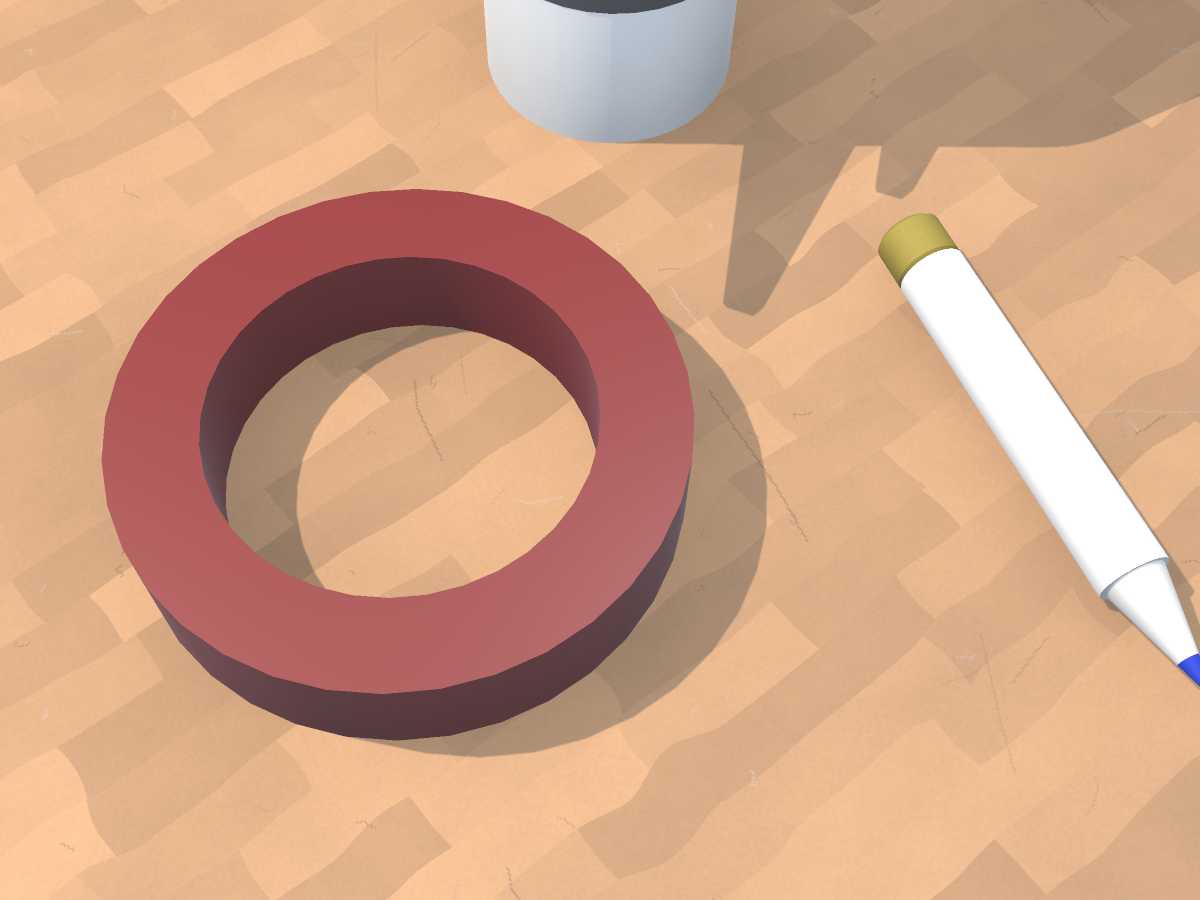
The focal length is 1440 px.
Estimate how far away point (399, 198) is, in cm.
30.1
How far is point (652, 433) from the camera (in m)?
0.273
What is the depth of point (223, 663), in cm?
25.5
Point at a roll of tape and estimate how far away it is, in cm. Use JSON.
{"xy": [338, 297], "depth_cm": 29.9}
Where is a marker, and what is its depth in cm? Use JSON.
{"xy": [1039, 434], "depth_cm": 28.6}
